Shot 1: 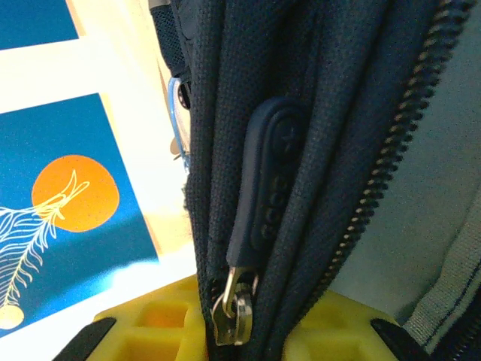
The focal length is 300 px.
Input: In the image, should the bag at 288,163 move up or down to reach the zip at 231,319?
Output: down
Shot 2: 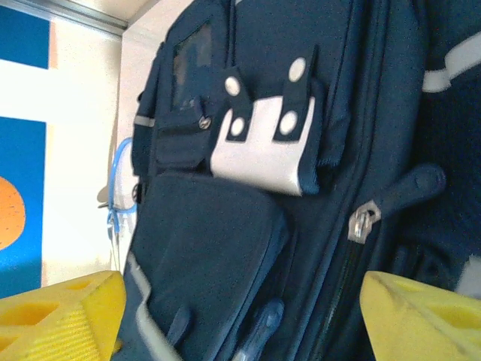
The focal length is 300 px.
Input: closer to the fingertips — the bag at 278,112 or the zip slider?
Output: zip slider
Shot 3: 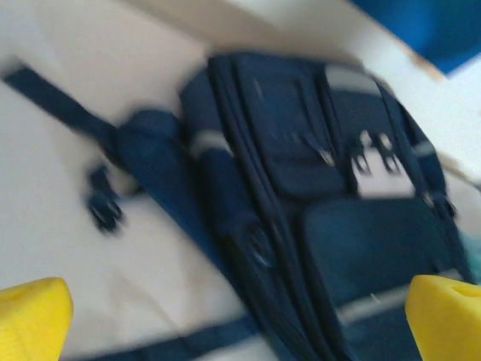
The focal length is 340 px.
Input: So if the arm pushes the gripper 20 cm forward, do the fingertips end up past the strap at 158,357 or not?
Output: yes
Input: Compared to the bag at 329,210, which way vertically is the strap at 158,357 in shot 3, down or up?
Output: down
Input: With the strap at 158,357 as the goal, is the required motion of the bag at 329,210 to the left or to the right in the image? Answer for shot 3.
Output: left
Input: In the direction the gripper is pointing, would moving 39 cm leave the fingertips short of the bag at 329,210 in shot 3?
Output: no
